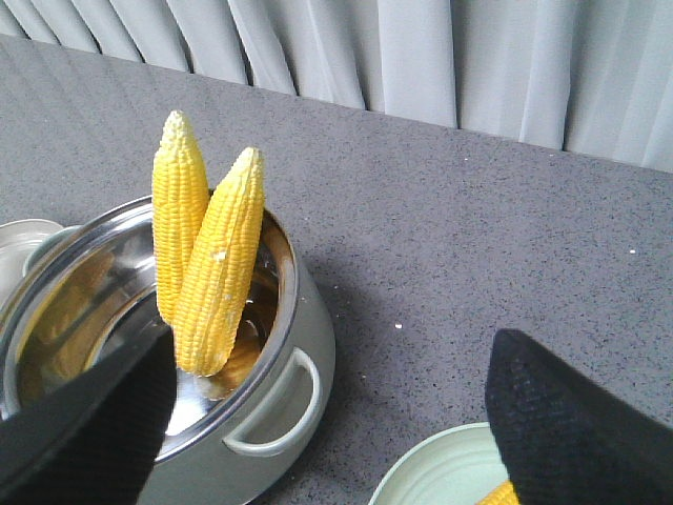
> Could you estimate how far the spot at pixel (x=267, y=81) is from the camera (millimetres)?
772 mm
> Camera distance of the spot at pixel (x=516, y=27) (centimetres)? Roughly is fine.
52 cm
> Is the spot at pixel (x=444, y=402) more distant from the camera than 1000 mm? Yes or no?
no
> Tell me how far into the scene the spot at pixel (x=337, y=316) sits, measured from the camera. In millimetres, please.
501 mm
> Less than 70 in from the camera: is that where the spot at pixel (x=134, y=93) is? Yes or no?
yes
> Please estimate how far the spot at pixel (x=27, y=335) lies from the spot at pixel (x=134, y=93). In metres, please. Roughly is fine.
0.56 m
